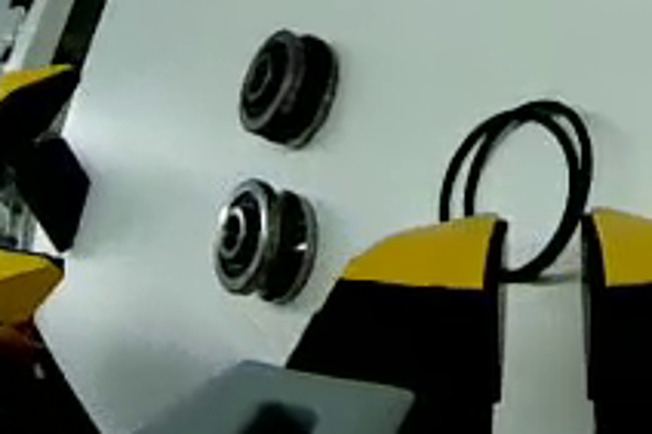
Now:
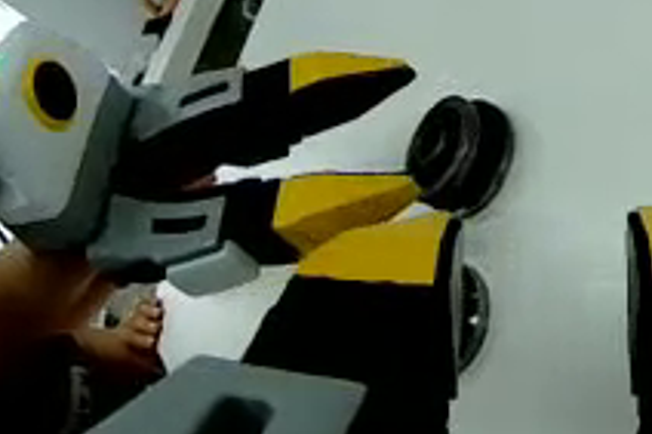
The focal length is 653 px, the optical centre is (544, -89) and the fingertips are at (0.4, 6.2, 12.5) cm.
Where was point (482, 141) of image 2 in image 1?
[308, 73]
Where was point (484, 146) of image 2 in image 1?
[309, 77]
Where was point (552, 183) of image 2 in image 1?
[378, 113]
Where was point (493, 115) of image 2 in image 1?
[319, 49]
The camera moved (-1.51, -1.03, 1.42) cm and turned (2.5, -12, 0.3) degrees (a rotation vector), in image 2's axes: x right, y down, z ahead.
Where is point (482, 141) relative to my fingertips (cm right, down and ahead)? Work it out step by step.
Same point in image 1: (308, 73)
Lens distortion: significant, but it mostly cancels in the depth
Without the rotation = (308, 73) rotated by (-2.5, 12, -0.3) degrees = (453, 95)
Disparity in y = 95 − 141 = -46 px
Pixels from centre = 95 − (-89) = 184 px
Depth = (focal length × move down − pixels from centre × move ahead) ÷ disparity = (653 × (-1.03) − 184 × 1.42) ÷ (-46) = (-672.59 − 261.28) ÷ (-46) = -933.87 ÷ (-46) = 20.3 cm
Right of the camera ≈ -2.0 cm
Down from the camera ≈ 7.5 cm
From the fingertips = (right, down, depth) − fingertips = (-2.0, 7.5, 20.3) − (0.4, 6.2, 12.5) = (-2.4, 1.3, 7.8) cm
If I closed now, would that point be between the fingertips? no
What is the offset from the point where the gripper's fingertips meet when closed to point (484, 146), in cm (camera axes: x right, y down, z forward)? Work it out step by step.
Same point in image 1: (309, 77)
Lens distortion: significant, but it mostly cancels in the depth
Without the rotation = (309, 77) rotated by (-2.5, 12, -0.3) degrees = (454, 99)
Disparity in y = 99 − 146 = -47 px
Pixels from centre = 99 − (-89) = 188 px
Depth = (focal length × move down − pixels from centre × move ahead) ÷ disparity = (653 × (-1.03) − 188 × 1.42) ÷ (-47) = (-672.59 − 266.96) ÷ (-47) = -939.55 ÷ (-47) = 20.0 cm
Right of the camera ≈ -1.9 cm
Down from the camera ≈ 7.6 cm
From the fingertips = (right, down, depth) − fingertips = (-1.9, 7.6, 20.0) − (0.4, 6.2, 12.5) = (-2.3, 1.4, 7.5) cm
If I closed now, would that point be between the fingertips? no
